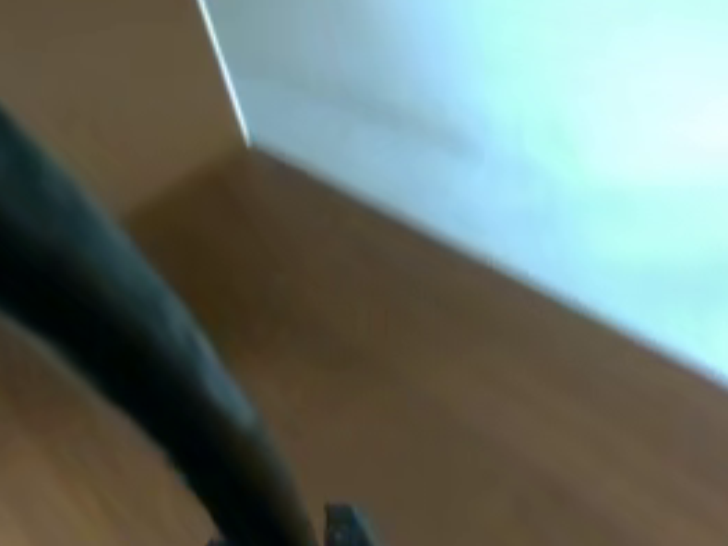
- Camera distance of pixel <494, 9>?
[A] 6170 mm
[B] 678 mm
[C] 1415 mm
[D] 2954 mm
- B
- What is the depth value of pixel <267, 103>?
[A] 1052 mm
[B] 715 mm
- A
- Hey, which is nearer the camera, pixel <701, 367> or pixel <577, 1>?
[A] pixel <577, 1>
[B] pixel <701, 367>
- A
